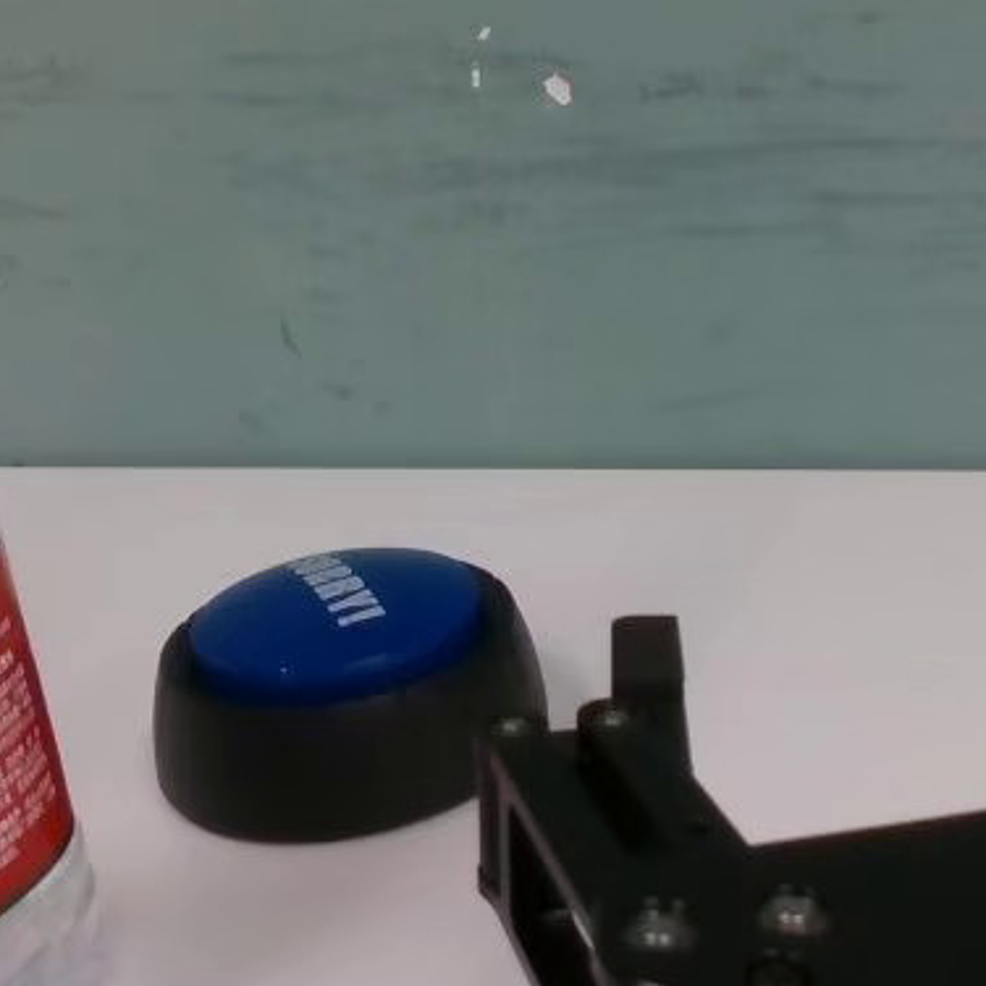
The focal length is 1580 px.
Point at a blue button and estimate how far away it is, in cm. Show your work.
Pixel: (339, 625)
Edge pixels: (196, 654), (478, 598)
Size in the image = √((478 - 196)² + (654 - 598)²) = 288 px
Physical size ≈ 6.2 cm
Distance = focal length × physical size / size in the image = 1580 × 6.2 / 288 = 34.0 cm
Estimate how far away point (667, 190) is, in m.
0.487
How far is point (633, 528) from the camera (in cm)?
47.2
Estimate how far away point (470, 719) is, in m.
0.334
